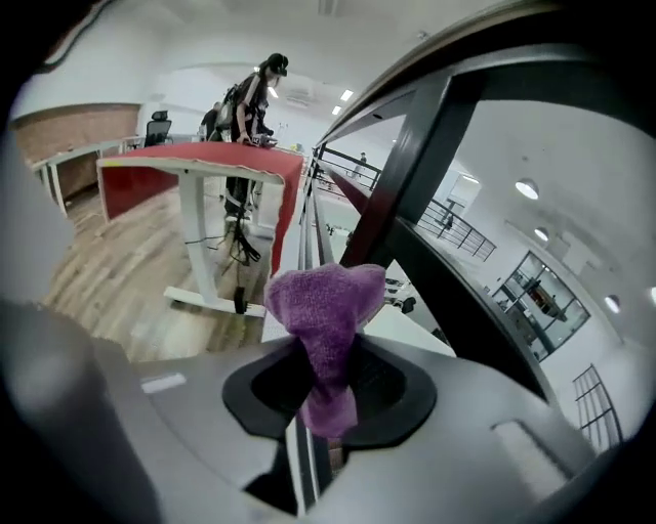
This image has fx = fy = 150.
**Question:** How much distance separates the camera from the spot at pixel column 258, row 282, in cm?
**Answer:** 91 centimeters.

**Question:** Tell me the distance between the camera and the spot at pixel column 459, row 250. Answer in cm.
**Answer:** 393 centimeters.

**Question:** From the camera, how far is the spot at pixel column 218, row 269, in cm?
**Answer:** 87 centimeters.

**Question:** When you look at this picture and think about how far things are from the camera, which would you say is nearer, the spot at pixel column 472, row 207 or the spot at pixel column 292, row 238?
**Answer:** The spot at pixel column 292, row 238.

